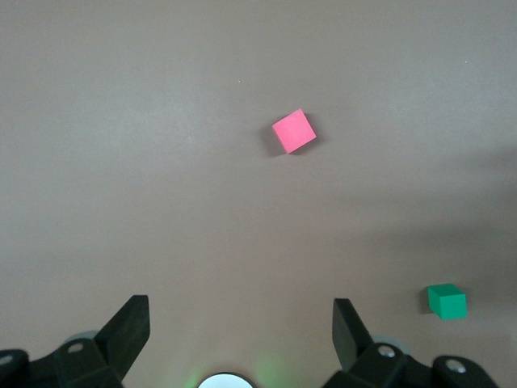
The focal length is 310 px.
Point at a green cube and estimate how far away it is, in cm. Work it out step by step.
Pixel: (447, 301)
Edges: (445, 283), (449, 318)
Apparent size = √((449 − 445)² + (318 − 283)²) = 35 px
Physical size ≈ 6.8 cm
Depth = focal length × physical size / apparent size = 310 × 6.8 / 35 = 60.2 cm
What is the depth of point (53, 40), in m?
0.617
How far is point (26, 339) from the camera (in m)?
0.715
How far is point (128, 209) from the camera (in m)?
0.661
